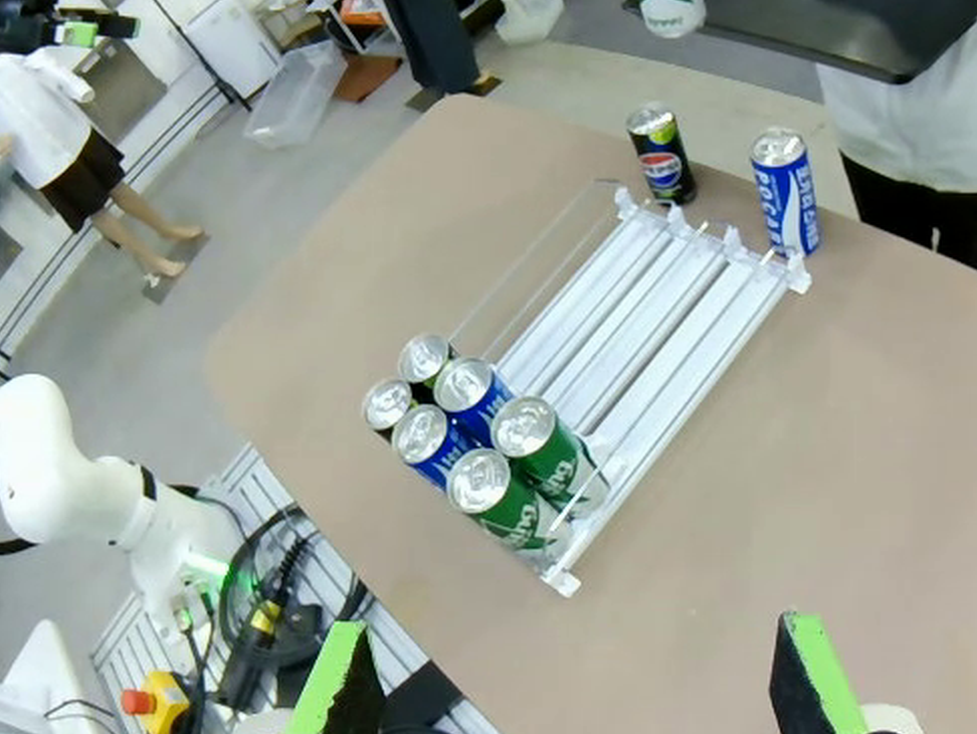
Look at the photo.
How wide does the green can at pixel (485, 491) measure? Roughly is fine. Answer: About 5 cm
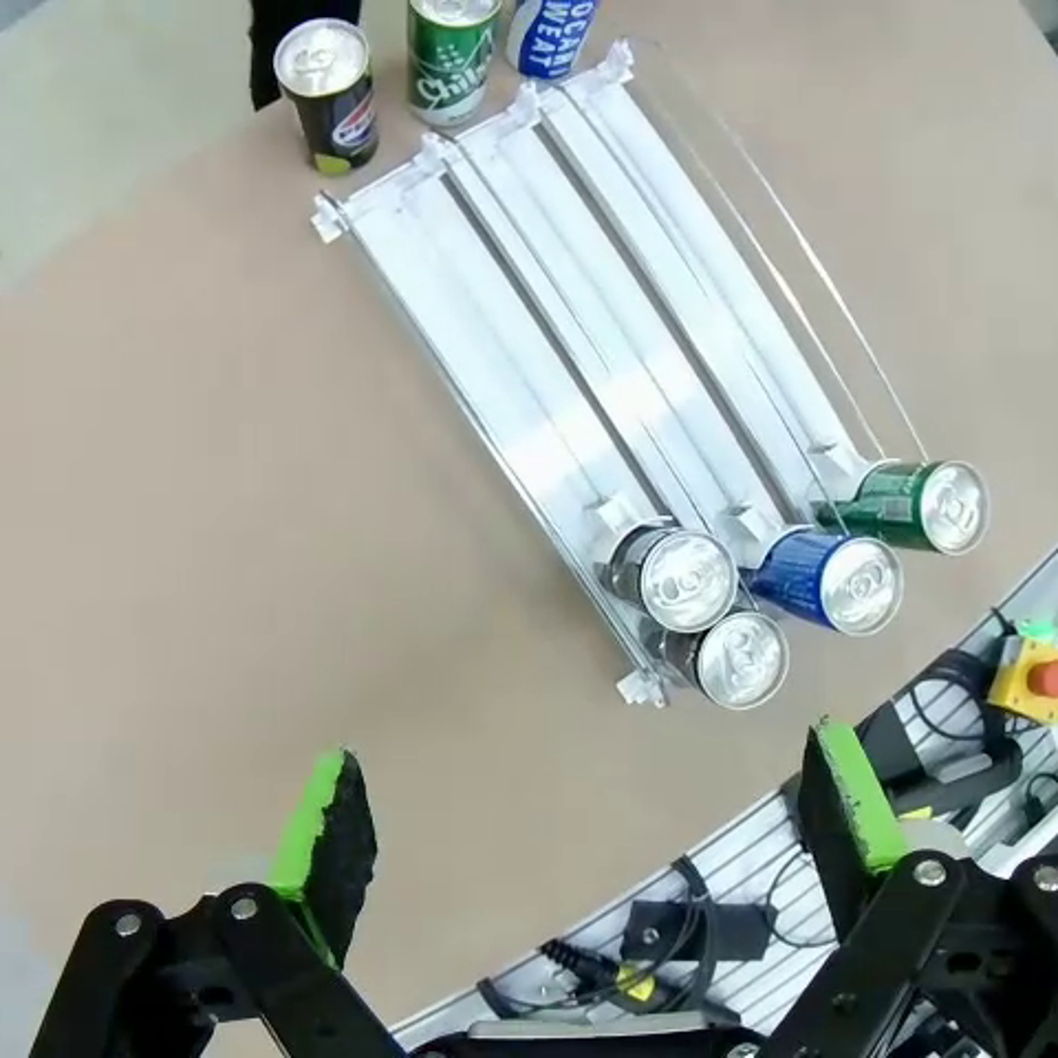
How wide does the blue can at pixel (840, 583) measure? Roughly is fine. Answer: About 5 cm
